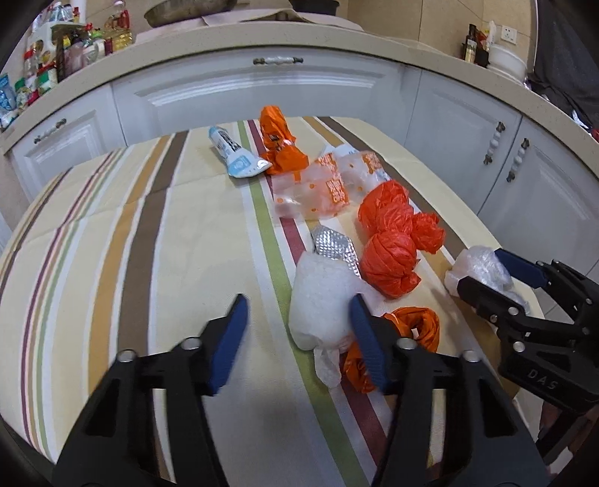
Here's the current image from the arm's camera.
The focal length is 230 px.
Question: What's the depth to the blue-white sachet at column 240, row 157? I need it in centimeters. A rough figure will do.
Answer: 24

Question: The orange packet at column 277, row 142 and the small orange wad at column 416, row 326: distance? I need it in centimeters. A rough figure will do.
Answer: 21

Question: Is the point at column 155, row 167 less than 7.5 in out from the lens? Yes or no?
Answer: no

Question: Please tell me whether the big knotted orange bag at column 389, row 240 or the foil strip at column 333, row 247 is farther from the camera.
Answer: foil strip

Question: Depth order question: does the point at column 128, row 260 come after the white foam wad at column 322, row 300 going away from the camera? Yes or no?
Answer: yes

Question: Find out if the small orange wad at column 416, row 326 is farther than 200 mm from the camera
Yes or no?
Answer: no

